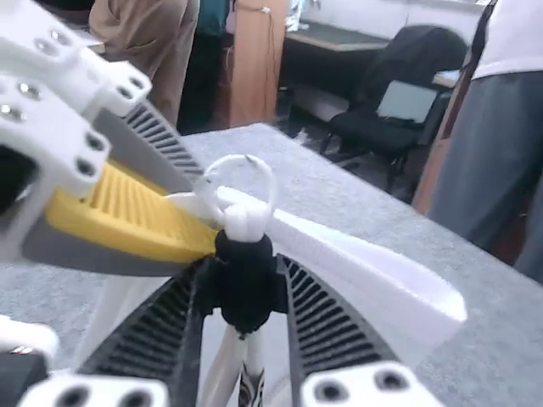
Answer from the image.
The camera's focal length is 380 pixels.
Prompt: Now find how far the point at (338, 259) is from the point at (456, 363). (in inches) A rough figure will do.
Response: 12

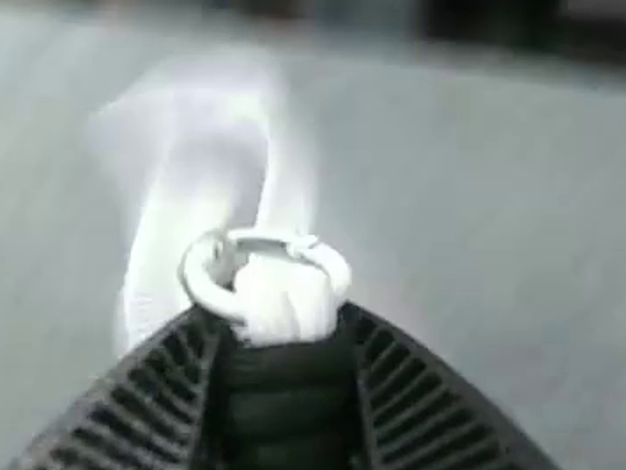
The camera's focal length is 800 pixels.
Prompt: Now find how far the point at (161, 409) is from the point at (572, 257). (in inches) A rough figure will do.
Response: 11

